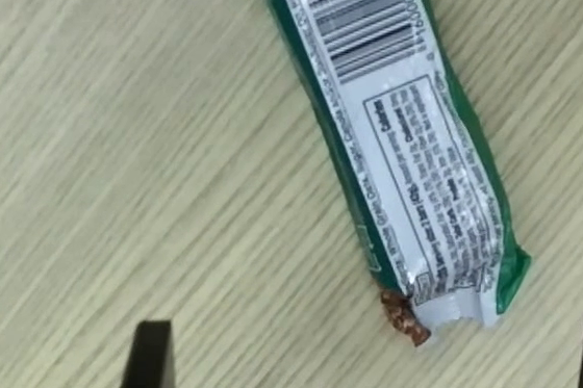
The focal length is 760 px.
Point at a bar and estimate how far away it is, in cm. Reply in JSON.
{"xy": [390, 112], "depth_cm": 20.3}
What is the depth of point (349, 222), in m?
0.233
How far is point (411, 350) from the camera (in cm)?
23.7
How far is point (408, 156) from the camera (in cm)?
20.4
